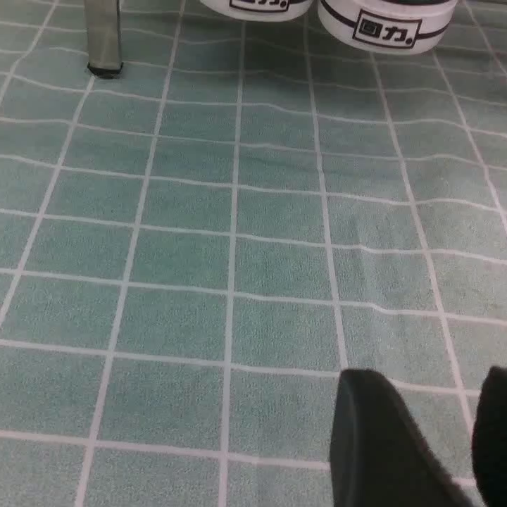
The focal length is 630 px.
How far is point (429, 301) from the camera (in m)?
0.29
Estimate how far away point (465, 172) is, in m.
0.37
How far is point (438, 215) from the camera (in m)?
0.34
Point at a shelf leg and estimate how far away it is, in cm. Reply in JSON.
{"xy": [104, 36], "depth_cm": 39.6}
